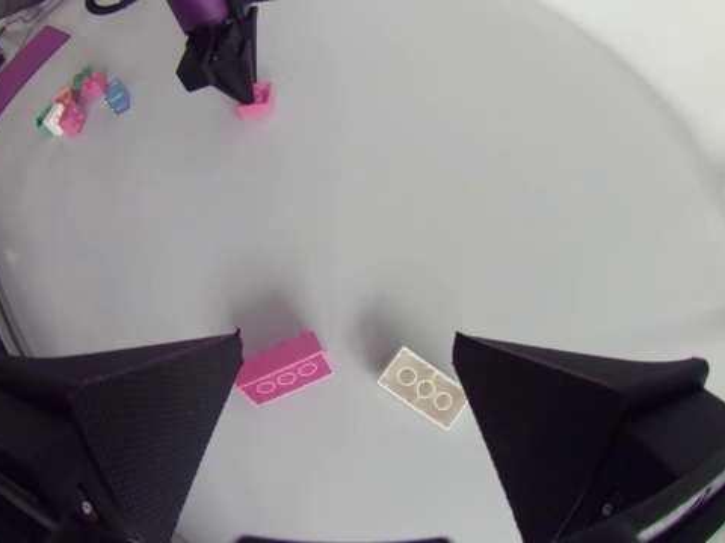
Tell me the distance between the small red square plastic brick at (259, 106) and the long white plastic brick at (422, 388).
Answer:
roughly 27.7 cm
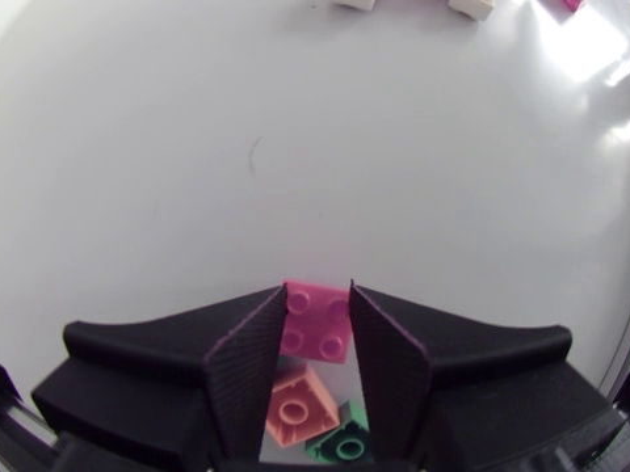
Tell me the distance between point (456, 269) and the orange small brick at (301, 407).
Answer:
roughly 10.3 cm
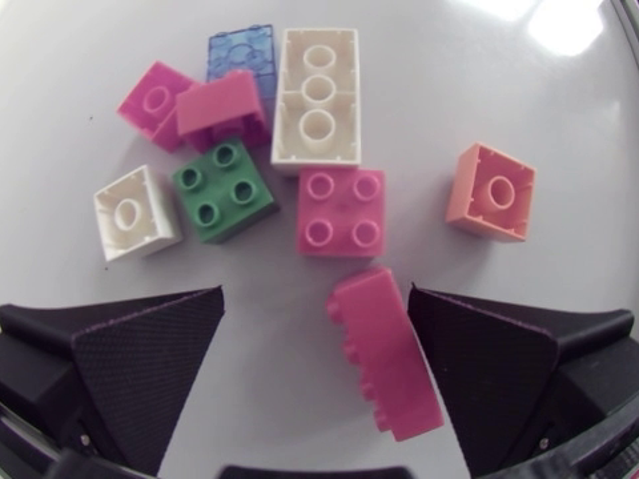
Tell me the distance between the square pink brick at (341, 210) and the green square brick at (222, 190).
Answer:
roughly 4.4 cm
